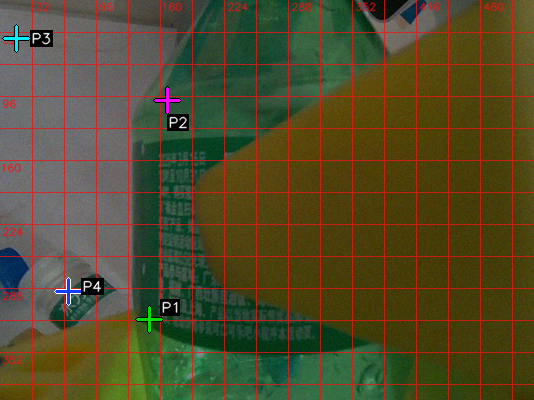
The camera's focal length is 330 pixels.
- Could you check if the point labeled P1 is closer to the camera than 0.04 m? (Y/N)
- N.
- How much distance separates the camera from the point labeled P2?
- 0.072 m.
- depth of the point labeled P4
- 0.206 m.
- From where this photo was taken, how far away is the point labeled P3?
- 0.365 m.
